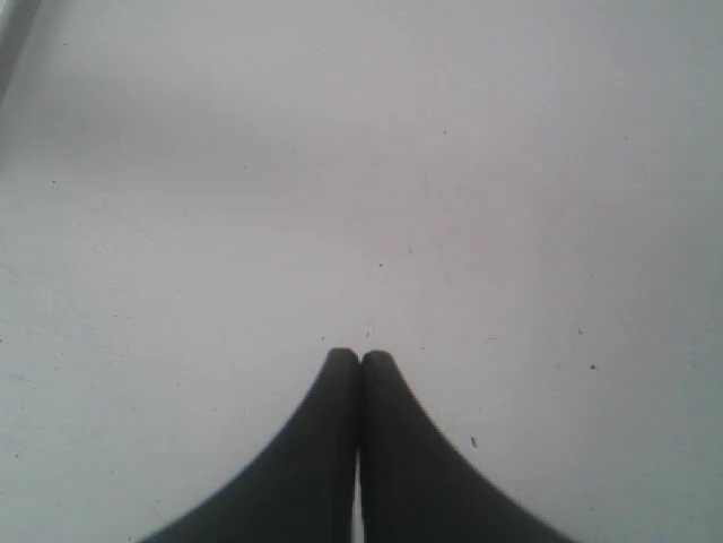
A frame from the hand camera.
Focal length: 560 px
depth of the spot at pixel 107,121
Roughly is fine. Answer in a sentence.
The distance from the camera to the spot at pixel 107,121 is 333 mm.

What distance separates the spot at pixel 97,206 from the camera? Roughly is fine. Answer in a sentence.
Seen from the camera, the spot at pixel 97,206 lies at a depth of 315 mm.

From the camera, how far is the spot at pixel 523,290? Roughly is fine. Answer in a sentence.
The spot at pixel 523,290 sits 308 mm from the camera.

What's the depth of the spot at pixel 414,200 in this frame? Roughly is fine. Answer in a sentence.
The spot at pixel 414,200 has a depth from the camera of 323 mm.

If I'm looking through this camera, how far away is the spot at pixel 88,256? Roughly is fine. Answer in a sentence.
The camera sees the spot at pixel 88,256 at a depth of 306 mm.

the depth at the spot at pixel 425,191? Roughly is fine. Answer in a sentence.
Along the camera's viewing axis, the spot at pixel 425,191 is 325 mm out.

